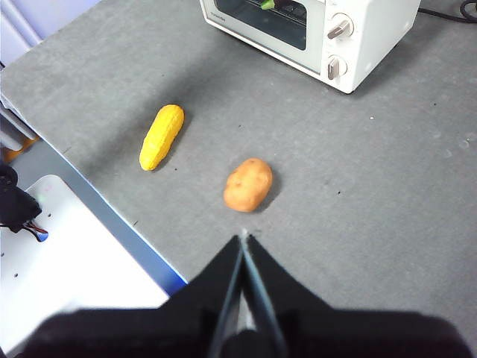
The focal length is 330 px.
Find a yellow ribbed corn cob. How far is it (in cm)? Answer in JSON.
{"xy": [162, 136], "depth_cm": 57.2}
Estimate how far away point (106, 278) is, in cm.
50.2
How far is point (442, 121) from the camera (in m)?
0.56
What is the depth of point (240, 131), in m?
0.60
